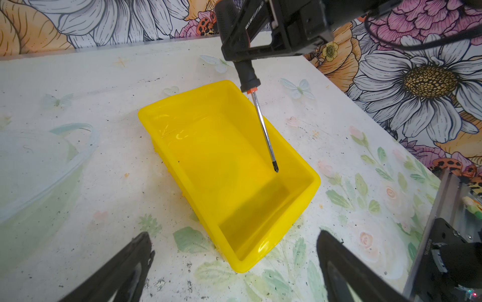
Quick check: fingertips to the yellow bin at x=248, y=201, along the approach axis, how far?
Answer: About 15.9 centimetres.
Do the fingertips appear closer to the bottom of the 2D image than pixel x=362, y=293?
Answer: No.
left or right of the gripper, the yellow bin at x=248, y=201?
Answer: Right!
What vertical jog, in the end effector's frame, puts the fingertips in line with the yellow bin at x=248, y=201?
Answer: Down 12.2 centimetres.
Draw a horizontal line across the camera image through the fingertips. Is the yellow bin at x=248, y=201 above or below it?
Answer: Above.
